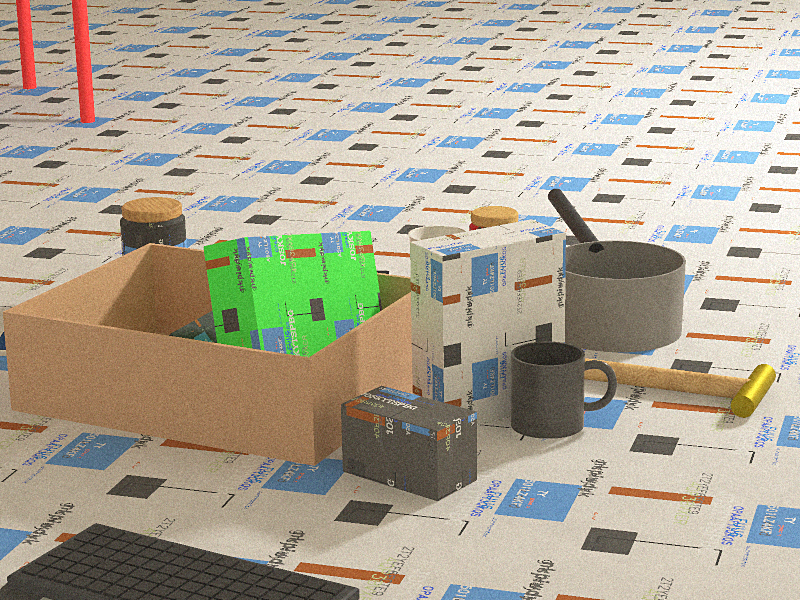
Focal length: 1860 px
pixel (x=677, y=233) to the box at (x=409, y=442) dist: 1.02 meters
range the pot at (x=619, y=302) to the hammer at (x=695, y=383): 0.18 meters
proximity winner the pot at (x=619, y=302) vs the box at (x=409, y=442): the box
